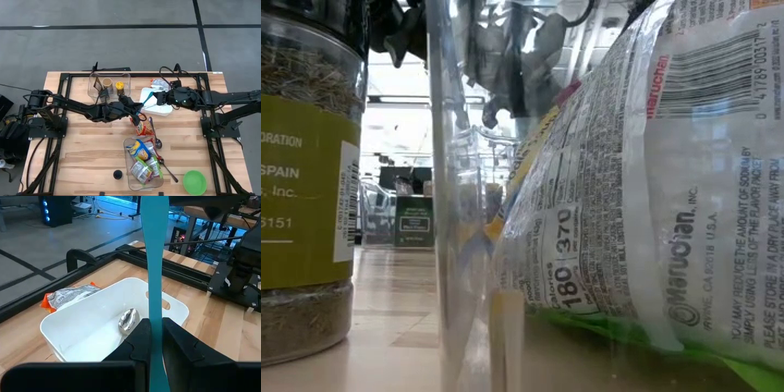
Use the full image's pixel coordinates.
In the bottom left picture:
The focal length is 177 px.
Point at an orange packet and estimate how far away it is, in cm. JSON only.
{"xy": [67, 296], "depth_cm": 32.9}
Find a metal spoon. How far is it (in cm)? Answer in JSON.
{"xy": [127, 320], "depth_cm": 33.8}
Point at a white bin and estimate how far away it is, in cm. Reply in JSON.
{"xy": [69, 331], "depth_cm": 28.6}
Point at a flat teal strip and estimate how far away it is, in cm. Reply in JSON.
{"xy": [155, 313], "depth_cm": 10.0}
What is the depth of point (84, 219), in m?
3.766
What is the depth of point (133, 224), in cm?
388.4
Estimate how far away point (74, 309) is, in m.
0.274
